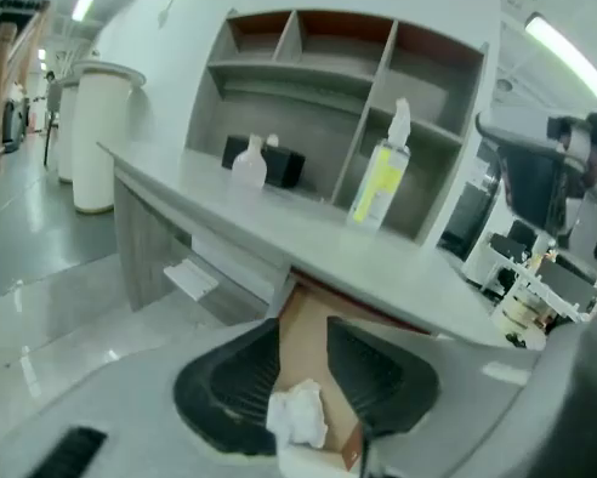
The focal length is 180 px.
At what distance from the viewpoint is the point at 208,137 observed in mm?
672

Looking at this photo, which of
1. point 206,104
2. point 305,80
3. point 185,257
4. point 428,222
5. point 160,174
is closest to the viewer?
point 160,174

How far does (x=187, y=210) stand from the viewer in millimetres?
289

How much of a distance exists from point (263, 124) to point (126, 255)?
28.52 inches

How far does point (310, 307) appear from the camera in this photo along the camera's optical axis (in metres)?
0.276

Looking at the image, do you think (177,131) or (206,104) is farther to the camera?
(177,131)

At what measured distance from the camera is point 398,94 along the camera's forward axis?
0.427m

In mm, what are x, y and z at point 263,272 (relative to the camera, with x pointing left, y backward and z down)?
(51, -265, 50)

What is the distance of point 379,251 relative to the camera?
28.6 centimetres

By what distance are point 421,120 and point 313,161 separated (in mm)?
345

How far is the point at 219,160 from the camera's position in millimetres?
572

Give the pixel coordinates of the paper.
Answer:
(297,416)

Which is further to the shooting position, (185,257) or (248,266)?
(185,257)

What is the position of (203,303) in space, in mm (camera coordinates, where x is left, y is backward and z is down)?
(402, -704, 278)

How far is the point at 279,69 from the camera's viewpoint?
433mm

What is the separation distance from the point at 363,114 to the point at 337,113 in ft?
0.548

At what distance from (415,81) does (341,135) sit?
0.299 meters

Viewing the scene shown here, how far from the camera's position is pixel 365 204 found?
0.316 metres
